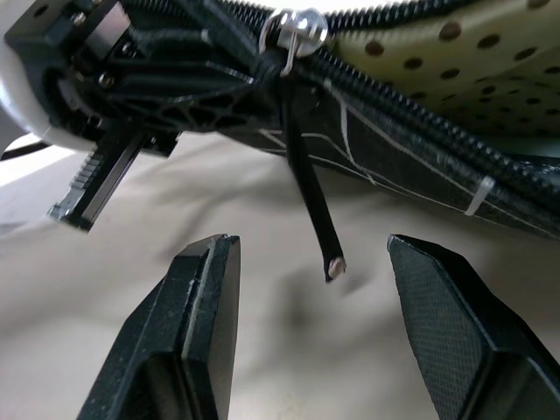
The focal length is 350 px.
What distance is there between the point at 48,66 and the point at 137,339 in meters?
0.097

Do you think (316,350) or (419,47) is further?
(316,350)

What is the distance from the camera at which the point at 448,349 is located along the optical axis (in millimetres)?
68

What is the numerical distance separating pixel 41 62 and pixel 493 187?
131 millimetres

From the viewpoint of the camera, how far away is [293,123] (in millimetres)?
84

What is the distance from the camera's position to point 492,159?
2.62 inches

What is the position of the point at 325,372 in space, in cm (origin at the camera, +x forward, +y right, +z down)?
(11.0, 1.6, 5.2)

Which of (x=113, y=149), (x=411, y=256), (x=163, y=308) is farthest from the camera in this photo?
(x=113, y=149)

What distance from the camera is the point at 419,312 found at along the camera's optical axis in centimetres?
8.1

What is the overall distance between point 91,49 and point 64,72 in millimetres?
12

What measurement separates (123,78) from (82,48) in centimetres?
1.3

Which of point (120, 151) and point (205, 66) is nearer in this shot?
point (205, 66)

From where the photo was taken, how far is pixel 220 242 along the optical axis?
8.1 centimetres

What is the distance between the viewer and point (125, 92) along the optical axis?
0.365ft

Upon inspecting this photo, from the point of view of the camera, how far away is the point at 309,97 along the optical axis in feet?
0.267

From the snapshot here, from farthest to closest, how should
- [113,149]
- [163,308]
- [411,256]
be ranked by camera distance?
[113,149] > [411,256] > [163,308]

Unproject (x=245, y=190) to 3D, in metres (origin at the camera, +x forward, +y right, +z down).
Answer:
(0.185, -0.016, -0.010)

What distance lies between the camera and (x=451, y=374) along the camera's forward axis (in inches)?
2.62

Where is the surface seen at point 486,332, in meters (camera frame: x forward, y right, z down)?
(0.059, 0.037, 0.021)

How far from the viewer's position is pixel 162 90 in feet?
0.342

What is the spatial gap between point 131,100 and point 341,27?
73mm

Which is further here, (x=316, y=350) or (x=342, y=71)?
(x=316, y=350)

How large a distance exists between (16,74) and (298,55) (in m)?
0.097
